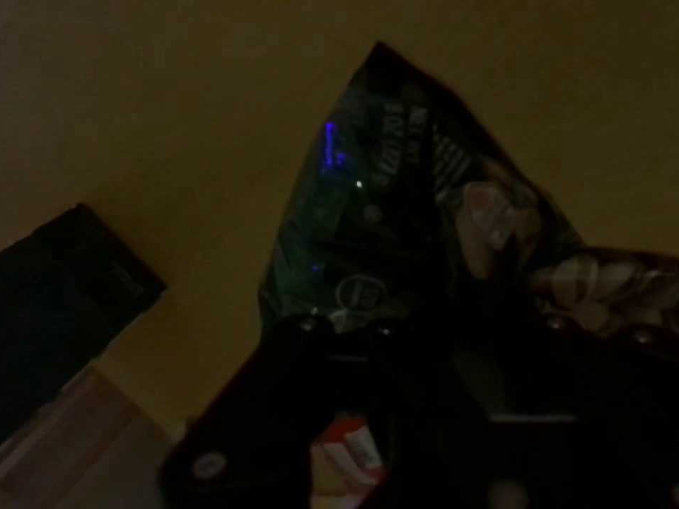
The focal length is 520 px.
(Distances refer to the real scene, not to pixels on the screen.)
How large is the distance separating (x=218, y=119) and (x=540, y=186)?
0.702 ft

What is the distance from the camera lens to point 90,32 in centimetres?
36.1

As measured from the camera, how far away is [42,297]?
427mm

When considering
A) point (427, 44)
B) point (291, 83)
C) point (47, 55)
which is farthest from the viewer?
point (47, 55)

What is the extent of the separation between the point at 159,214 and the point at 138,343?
0.688 ft

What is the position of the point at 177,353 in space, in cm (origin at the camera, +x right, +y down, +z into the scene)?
(-17.2, 10.7, 57.2)

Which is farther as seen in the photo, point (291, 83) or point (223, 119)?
point (223, 119)

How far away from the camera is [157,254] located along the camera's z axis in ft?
1.57

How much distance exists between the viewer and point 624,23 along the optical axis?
0.746 feet

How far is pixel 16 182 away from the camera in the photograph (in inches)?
19.65

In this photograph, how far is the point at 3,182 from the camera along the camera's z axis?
1.669 ft

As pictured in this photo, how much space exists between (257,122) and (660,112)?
0.24 metres

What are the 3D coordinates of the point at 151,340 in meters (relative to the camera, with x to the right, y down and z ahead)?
(-0.201, 0.093, 0.578)

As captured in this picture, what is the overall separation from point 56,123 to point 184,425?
16.08 inches

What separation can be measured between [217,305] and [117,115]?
0.18 m

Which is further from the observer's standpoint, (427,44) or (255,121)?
(255,121)

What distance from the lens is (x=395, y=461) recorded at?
3.83 inches

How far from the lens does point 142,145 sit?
15.87 inches

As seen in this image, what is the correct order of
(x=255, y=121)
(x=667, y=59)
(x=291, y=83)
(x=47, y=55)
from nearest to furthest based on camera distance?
(x=667, y=59) < (x=291, y=83) < (x=255, y=121) < (x=47, y=55)

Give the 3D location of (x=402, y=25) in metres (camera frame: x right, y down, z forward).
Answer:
(0.033, -0.120, 0.270)

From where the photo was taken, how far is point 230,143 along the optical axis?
366mm

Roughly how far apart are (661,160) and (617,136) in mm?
26

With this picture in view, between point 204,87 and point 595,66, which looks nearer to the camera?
point 595,66
